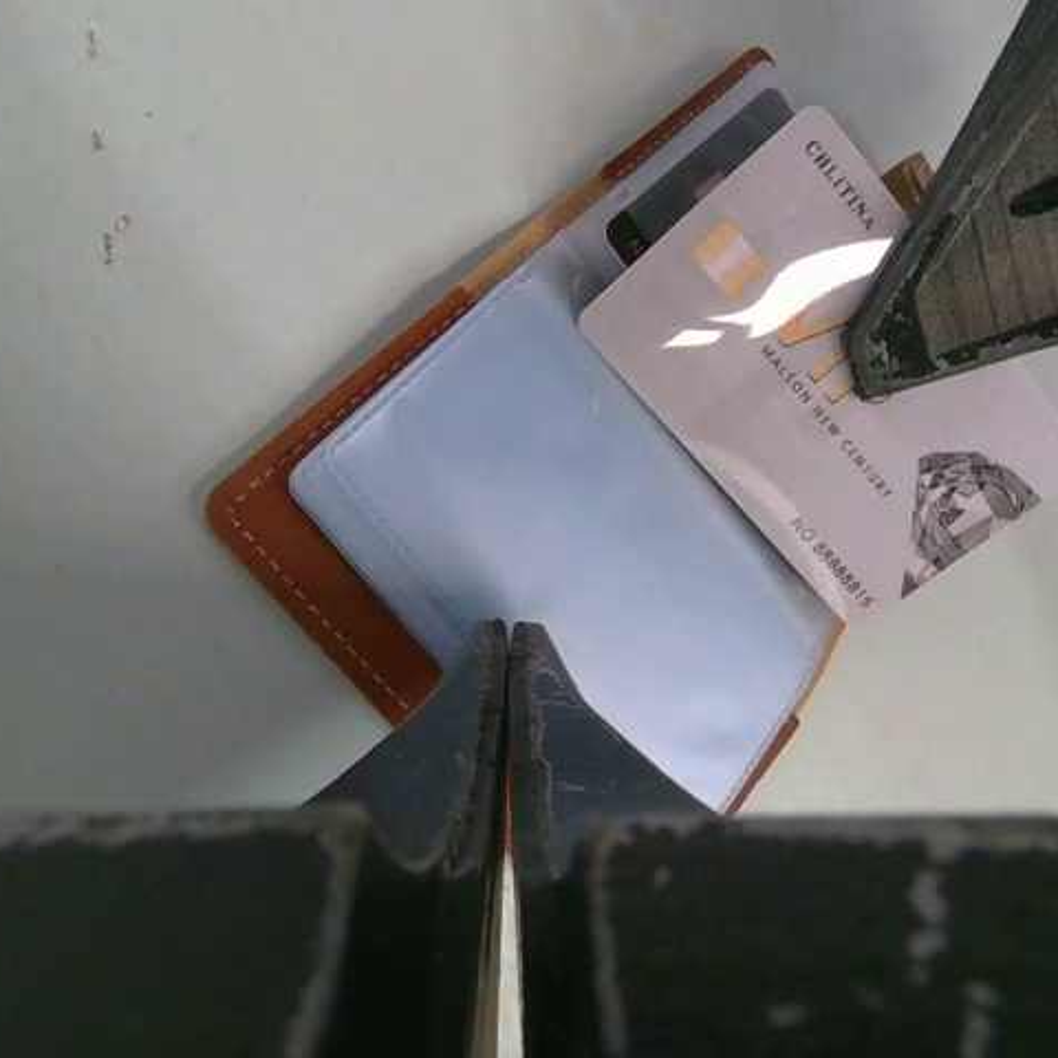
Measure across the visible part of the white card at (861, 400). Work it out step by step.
Physical size: about 8.4 cm
Endpoints: (694, 210), (984, 539)
Size in pixels = sqrt((984 - 694)^2 + (539 - 210)^2) = 439 px
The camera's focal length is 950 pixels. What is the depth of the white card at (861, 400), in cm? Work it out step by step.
Depth = focal length * physical size / size in pixels = 950 * 8.4 / 439 = 18.2 cm
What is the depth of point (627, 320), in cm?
16.7
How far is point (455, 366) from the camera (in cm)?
15.6
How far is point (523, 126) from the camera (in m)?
0.177
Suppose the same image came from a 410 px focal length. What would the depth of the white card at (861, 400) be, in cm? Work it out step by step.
Depth = focal length * physical size / size in pixels = 410 * 8.4 / 439 = 7.8 cm
